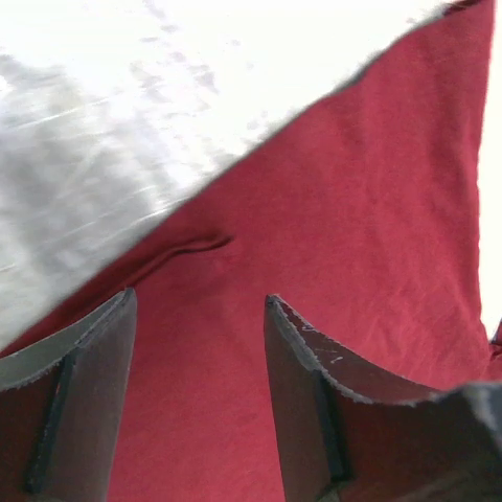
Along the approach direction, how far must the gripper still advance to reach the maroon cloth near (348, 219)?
84 mm
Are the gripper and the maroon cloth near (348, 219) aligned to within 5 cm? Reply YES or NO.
NO
